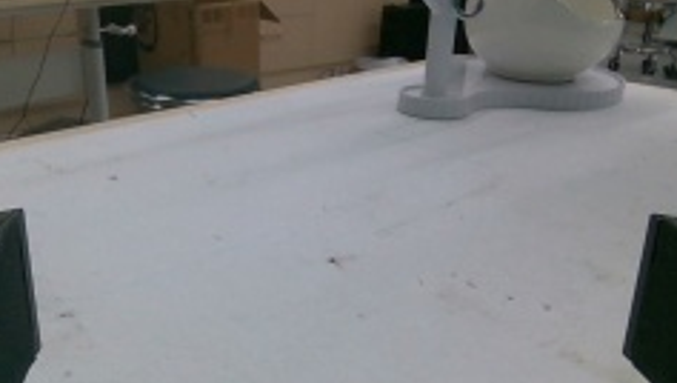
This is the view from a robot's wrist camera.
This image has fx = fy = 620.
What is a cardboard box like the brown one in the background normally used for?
It is normally used for storing or shipping things.

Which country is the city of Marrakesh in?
Marrakesh is in Morocco.

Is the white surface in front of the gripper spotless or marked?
It is marked with small dark specks and faint stains.

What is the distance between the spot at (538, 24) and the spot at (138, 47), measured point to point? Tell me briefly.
It comes to 2064 millimetres.

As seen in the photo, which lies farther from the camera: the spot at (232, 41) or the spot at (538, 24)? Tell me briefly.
I think the spot at (232, 41).

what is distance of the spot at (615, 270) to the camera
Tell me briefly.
Around 287 millimetres.

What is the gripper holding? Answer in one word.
Nothing

